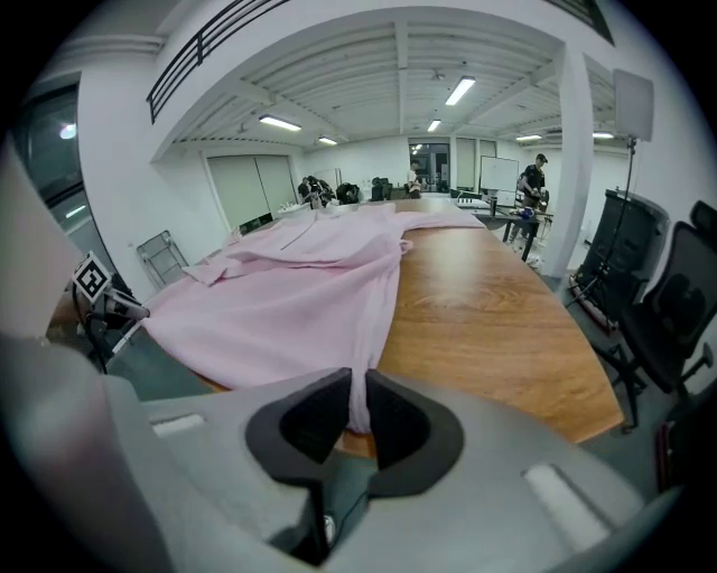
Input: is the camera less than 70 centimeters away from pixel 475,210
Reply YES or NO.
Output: NO
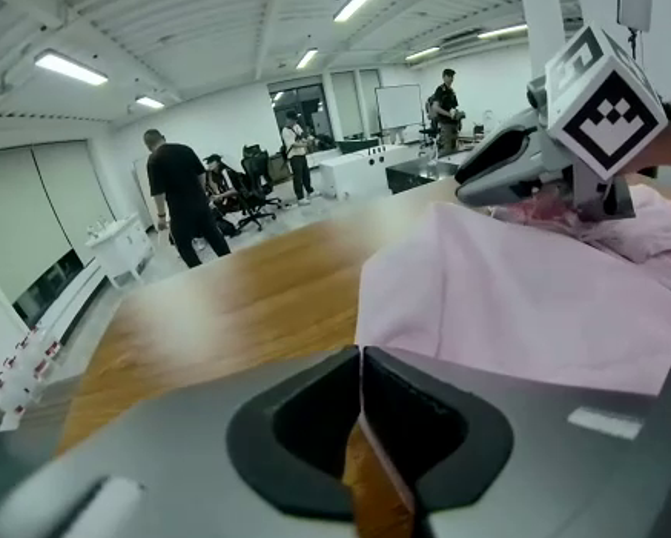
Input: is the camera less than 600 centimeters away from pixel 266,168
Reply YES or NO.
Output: YES
